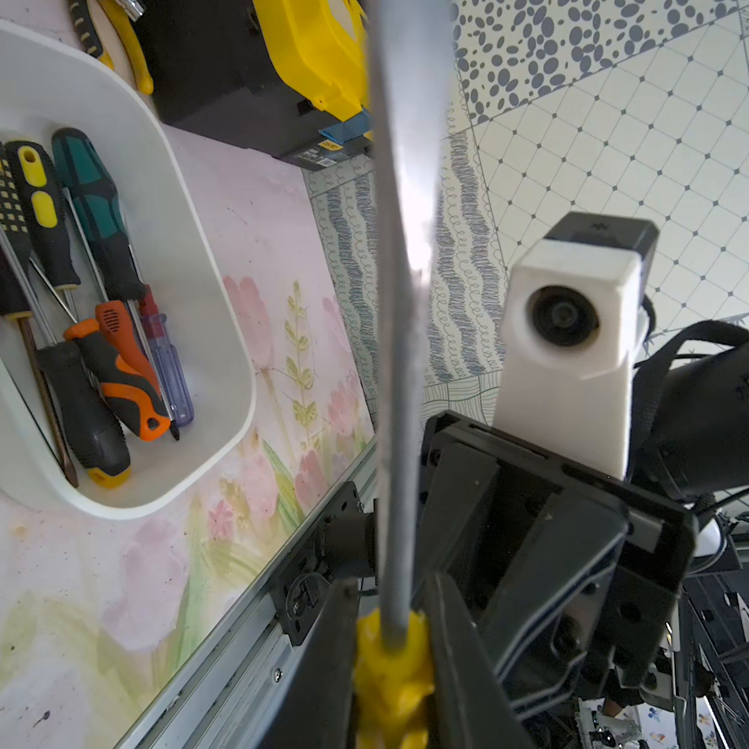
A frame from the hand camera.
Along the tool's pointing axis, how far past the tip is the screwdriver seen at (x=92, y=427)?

0.147 meters

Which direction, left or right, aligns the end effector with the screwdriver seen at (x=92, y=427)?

left

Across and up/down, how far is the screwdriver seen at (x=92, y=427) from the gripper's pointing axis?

0.179 meters left, 0.058 meters down

